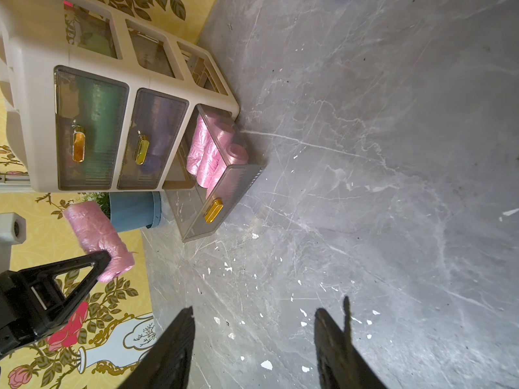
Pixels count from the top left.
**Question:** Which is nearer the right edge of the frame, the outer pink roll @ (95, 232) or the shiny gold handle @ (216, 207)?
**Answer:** The shiny gold handle.

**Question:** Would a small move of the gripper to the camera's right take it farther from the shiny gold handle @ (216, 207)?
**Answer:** Yes.

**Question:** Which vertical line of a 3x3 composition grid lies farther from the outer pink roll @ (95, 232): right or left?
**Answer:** Right.

